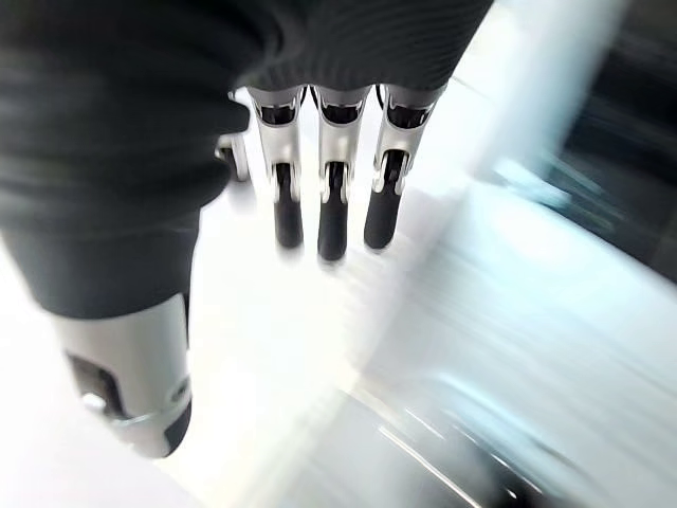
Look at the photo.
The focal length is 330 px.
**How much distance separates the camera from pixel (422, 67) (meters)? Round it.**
0.09 m.

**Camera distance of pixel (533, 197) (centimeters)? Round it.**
17 cm.

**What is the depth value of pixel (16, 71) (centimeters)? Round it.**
5 cm.

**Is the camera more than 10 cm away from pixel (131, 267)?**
No.

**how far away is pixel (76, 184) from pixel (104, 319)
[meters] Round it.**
0.03 m.

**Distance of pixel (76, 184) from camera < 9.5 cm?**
Yes.

